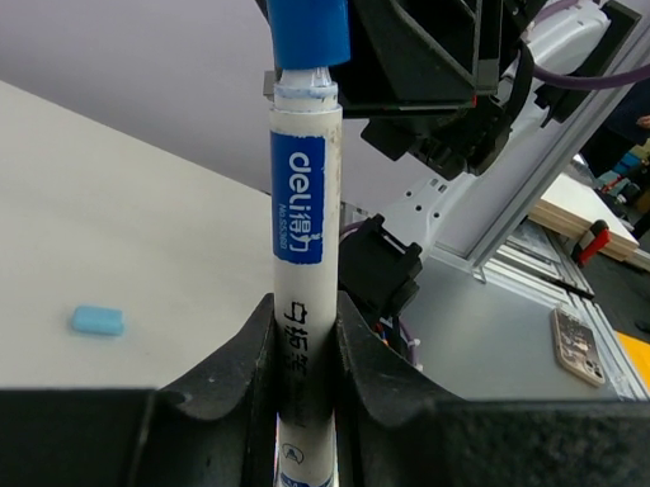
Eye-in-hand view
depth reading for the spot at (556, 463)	3.2 centimeters
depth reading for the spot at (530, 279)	91.9 centimeters
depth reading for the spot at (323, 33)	9.0 centimeters
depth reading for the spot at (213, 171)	81.7 centimeters
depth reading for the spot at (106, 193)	59.6 centimeters
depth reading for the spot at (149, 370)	43.8 centimeters
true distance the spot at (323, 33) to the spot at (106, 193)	57.2 centimeters
